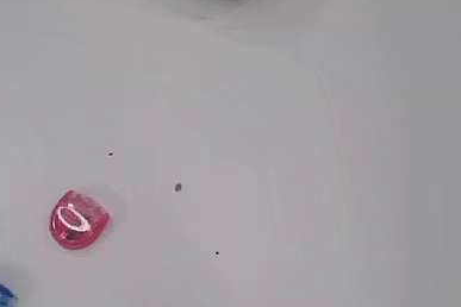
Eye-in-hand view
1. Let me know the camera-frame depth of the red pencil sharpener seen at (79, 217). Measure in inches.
That's 16.6 inches.
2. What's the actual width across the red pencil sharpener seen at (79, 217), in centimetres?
The red pencil sharpener seen at (79, 217): about 3.8 centimetres.
